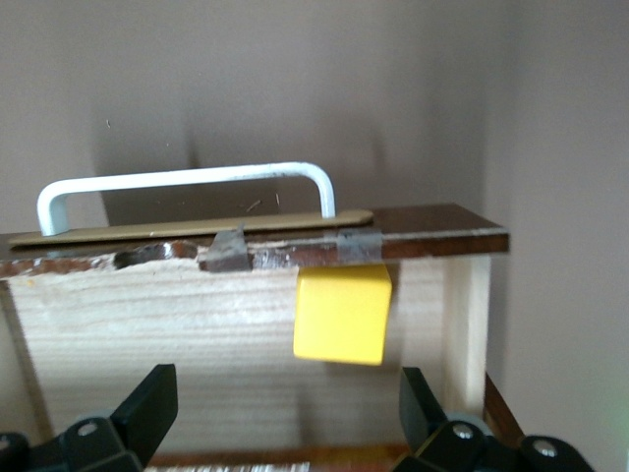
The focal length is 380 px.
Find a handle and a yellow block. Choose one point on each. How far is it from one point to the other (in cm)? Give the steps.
Handle: at (188, 179), depth ~ 20.4 cm
Yellow block: at (341, 315), depth ~ 19.9 cm
Offset in the image plane ~ 10.9 cm
Depth offset = 20.4 - 19.9 = 0.5 cm
Total distance = sqrt(offset in the image plane**2 + depth offset**2) = sqrt(10.9**2 + 0.5**2) = 10.9 cm
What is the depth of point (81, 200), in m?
0.37
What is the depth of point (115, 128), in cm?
34.7
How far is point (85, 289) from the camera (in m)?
0.26
